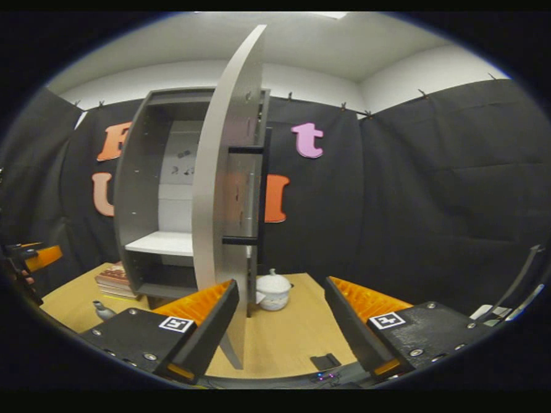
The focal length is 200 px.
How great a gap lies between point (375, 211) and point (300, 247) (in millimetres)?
505

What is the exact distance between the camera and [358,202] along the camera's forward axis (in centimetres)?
112.6

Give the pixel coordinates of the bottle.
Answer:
(102, 311)

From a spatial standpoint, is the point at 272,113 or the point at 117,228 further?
the point at 272,113

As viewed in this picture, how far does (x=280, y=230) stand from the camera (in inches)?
41.32

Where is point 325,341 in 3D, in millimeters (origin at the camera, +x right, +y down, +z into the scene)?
(162, 504, 484)

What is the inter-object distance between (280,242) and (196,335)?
0.999 metres

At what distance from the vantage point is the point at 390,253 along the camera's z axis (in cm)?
90.9

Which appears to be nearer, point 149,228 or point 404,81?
point 149,228

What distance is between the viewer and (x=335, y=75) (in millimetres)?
2097

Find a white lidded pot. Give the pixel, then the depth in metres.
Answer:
[273,290], 0.672 metres

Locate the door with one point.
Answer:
[227, 183]

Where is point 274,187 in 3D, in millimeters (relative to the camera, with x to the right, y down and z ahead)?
(-5, -112, 1040)

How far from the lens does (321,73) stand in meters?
2.016

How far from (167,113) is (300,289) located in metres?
1.080

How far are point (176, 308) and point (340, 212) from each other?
3.630 ft

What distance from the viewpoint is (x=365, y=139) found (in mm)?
1177

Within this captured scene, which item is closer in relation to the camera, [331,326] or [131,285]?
[131,285]

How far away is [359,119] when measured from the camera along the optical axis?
124.2 cm

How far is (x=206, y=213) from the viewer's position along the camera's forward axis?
0.124 metres
